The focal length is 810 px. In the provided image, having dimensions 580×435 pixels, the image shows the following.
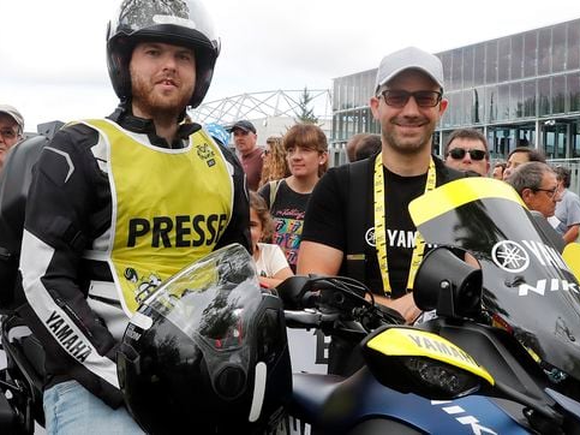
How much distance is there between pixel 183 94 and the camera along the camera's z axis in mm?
2745

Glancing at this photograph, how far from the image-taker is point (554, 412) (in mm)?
1677

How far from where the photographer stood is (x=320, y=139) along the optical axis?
6.00 metres

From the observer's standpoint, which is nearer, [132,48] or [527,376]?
[527,376]

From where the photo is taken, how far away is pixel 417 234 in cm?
299

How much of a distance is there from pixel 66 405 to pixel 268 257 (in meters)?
2.76

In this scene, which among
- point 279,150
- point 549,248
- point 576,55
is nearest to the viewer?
point 549,248

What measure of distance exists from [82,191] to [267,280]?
88.3 inches

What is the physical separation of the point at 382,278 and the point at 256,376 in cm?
117

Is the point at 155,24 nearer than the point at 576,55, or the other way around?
the point at 155,24

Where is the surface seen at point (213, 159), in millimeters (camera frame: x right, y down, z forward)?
(-269, -204, 2837)

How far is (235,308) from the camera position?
1981 mm

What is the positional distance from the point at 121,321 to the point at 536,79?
90.3 ft

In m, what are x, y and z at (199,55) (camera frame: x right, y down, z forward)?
(-0.31, -0.56, 2.84)

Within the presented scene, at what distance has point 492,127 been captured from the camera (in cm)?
2944

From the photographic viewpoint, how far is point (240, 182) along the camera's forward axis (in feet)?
9.63

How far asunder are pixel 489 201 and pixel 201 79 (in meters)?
1.27

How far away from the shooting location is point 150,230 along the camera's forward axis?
101 inches

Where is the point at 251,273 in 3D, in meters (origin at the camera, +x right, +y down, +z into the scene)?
(-0.10, 0.15, 2.13)

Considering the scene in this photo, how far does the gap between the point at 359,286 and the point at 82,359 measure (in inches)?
32.5

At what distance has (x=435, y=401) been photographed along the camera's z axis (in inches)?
69.5

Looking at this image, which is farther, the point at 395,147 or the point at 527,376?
the point at 395,147

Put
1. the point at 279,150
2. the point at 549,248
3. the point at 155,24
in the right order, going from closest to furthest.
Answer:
the point at 549,248 < the point at 155,24 < the point at 279,150
